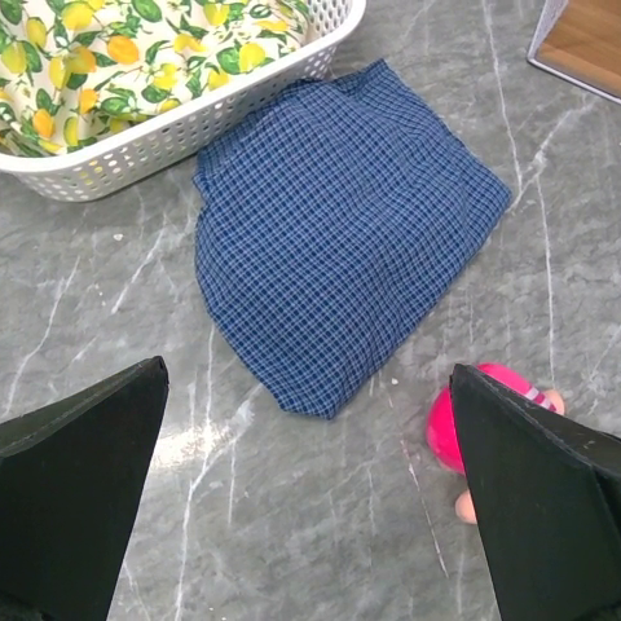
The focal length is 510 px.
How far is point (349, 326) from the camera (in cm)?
38.2
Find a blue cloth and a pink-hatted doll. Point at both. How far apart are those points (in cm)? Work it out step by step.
Blue cloth: at (348, 207), depth ≈ 40.6 cm
Pink-hatted doll: at (443, 443), depth ≈ 35.4 cm
Gap across the image ≈ 18.7 cm
Depth gap = 40.6 - 35.4 = 5.2 cm
Straight-line distance = √(gap across the image² + depth gap²) = √(18.7² + 5.2²) = 19.4 cm
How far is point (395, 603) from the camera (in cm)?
35.7
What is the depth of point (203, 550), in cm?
35.1
